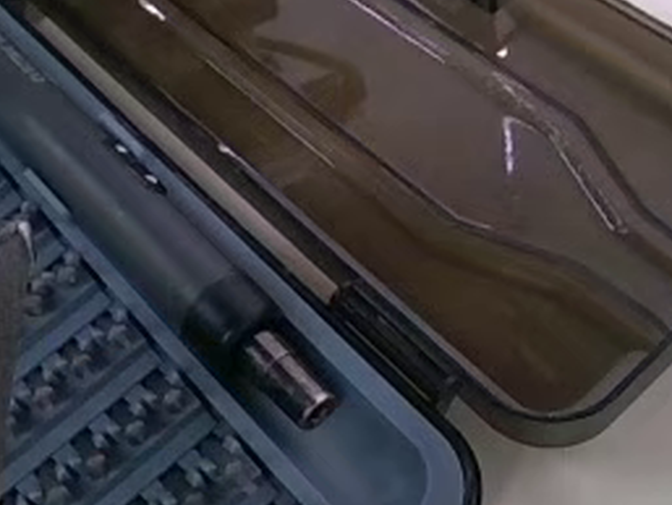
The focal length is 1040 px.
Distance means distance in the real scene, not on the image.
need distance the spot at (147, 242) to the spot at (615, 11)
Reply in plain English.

About 4.5 inches apart.

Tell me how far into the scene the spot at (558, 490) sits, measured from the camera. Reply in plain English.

About 7.3 inches.

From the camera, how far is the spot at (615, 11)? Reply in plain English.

Roughly 9.0 inches from the viewpoint.

